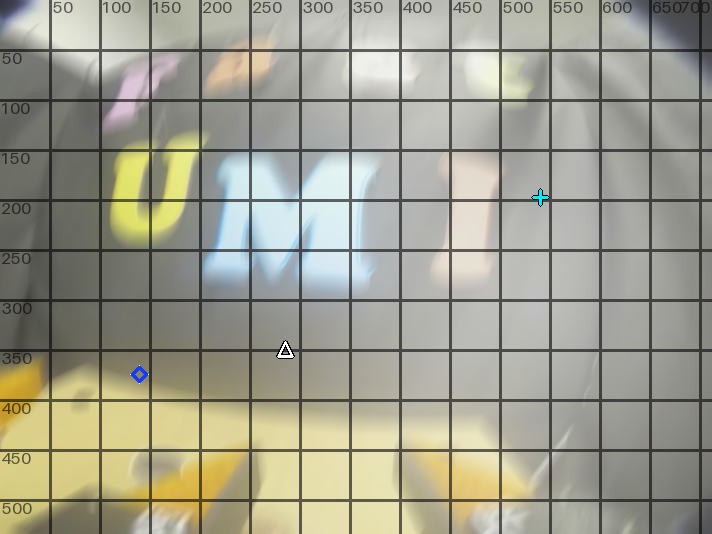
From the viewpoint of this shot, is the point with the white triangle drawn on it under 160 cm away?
yes
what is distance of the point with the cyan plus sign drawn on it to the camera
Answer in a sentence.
The distance between the camera and the point with the cyan plus sign drawn on it comes out to 68.0 cm.
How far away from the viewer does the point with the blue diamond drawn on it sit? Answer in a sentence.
The camera is separated from the point with the blue diamond drawn on it by 64.0 cm.
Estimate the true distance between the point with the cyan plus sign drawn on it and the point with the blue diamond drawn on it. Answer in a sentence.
The point with the cyan plus sign drawn on it and the point with the blue diamond drawn on it are 115.3 cm apart.
